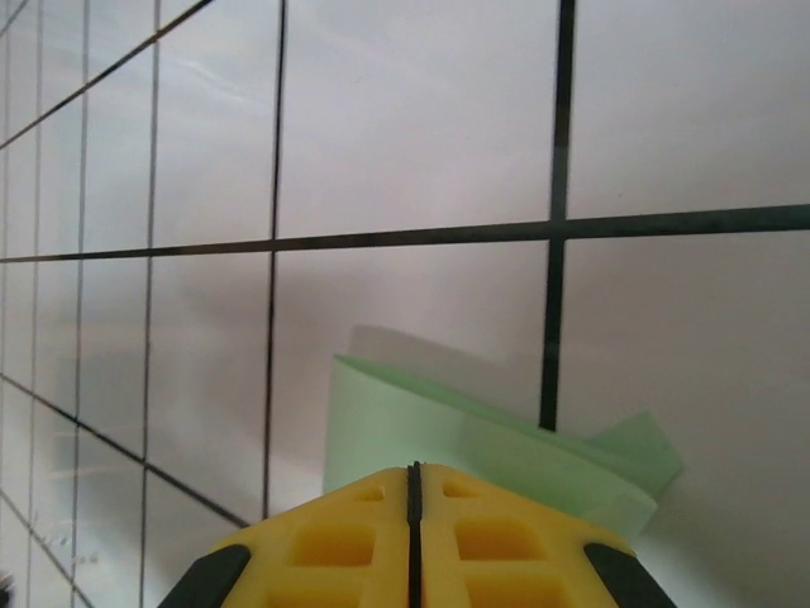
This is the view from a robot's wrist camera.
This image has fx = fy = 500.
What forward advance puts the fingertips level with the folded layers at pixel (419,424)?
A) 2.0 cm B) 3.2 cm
B) 3.2 cm
